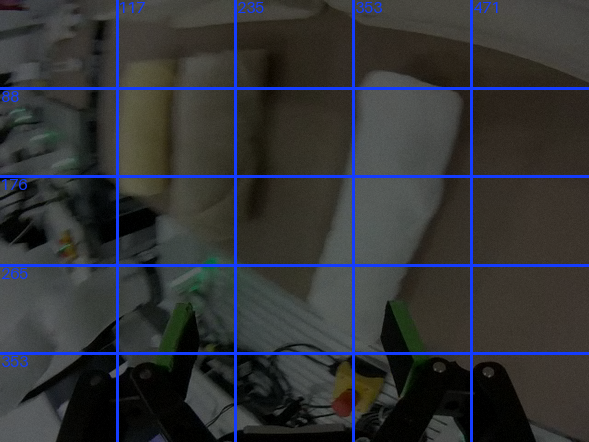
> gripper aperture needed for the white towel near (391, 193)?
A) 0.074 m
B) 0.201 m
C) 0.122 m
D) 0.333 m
A) 0.074 m
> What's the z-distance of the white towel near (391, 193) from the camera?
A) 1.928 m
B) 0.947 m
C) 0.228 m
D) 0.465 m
C) 0.228 m
